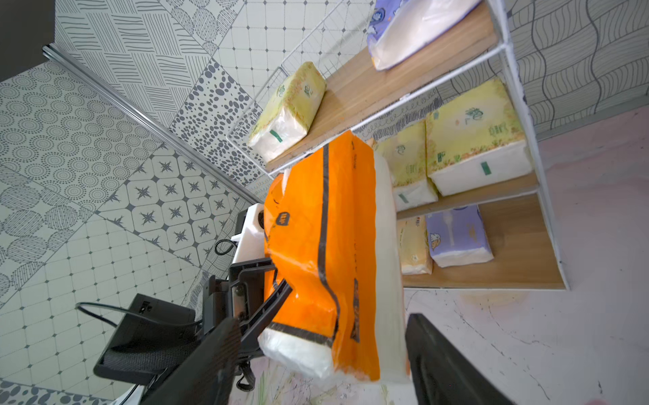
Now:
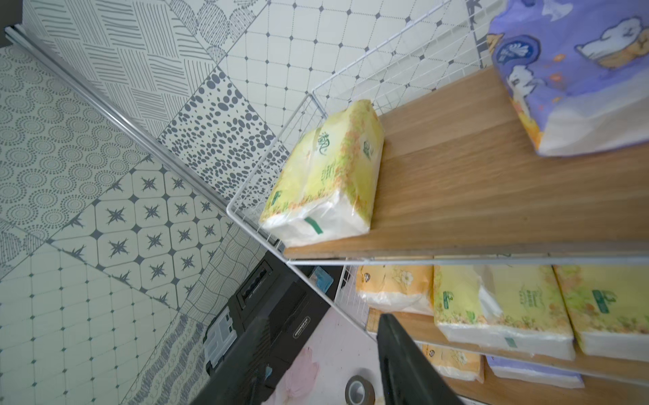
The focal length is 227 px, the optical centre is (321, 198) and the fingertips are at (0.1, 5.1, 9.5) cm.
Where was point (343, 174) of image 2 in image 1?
[286, 99]
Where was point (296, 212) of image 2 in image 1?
[265, 129]
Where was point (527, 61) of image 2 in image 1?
[376, 23]
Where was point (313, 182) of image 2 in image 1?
[274, 111]
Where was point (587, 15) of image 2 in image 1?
out of view
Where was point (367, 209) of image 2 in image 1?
[305, 121]
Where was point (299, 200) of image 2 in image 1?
[267, 122]
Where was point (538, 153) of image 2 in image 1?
[376, 70]
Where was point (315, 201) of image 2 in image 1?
[274, 119]
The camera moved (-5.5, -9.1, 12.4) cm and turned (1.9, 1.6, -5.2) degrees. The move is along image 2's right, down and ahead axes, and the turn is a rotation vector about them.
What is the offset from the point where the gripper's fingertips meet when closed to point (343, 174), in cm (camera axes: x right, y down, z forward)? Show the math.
Match in image 1: (286, 99)
Lens distortion: small, but non-square pixels can throw off triangulation
Depth ≈ 15.5 cm
Right of the camera = (x - centre x) * depth / focal length = (343 - 321) * 15.5 / 227 = 1.5 cm
Down from the camera = (y - centre y) * depth / focal length = (174 - 198) * 15.5 / 227 = -1.6 cm
From the fingertips = (right, down, depth) - fingertips = (1.5, -1.6, 15.5) - (0.1, 5.1, 9.5) = (1.4, -6.7, 6.0) cm
Would closing now pinch that exact spot? no
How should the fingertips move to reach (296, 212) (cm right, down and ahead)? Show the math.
Match in image 1: (265, 129)
Lens distortion: small, but non-square pixels can throw off triangulation
Depth ≈ 17.1 cm
Right of the camera = (x - centre x) * depth / focal length = (296 - 321) * 17.1 / 227 = -1.9 cm
Down from the camera = (y - centre y) * depth / focal length = (212 - 198) * 17.1 / 227 = 1.1 cm
From the fingertips = (right, down, depth) - fingertips = (-1.9, 1.1, 17.1) - (0.1, 5.1, 9.5) = (-2.0, -4.0, 7.6) cm
Would closing now pinch that exact spot? no
